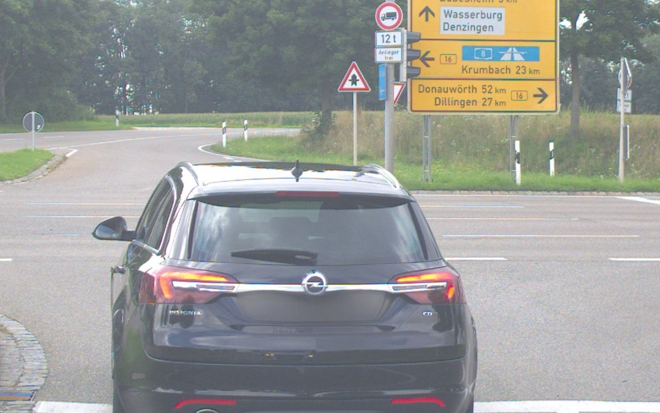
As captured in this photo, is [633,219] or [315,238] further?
[633,219]

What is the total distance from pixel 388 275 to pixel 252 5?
6110 centimetres

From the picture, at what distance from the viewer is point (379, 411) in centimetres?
847

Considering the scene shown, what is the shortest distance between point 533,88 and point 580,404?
29.4 m

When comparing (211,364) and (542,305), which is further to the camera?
(542,305)

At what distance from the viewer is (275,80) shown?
2790 inches

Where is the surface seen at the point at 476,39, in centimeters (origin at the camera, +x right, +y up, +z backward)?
(323, 364, -4031)

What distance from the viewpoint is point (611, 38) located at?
56.0 metres

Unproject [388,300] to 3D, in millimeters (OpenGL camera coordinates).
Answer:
(267, -429, -8445)

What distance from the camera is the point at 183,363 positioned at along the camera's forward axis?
27.2 feet

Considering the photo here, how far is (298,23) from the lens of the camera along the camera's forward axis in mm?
67975

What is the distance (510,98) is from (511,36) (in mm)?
1349

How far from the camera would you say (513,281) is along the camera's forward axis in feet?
66.9

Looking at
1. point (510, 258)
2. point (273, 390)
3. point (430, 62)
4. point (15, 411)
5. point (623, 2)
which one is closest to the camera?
point (273, 390)

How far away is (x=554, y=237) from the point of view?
87.8 feet

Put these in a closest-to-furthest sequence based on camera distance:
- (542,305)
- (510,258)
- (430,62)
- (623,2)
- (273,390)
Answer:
1. (273,390)
2. (542,305)
3. (510,258)
4. (430,62)
5. (623,2)

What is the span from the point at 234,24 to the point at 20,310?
2118 inches

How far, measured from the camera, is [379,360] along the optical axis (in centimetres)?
839

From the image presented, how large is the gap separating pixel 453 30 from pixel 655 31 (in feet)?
60.8

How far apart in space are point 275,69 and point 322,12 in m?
2.94

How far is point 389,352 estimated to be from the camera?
840 cm

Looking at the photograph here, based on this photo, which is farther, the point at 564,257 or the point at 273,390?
the point at 564,257

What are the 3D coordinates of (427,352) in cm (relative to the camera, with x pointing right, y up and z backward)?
(45, -66, -842)
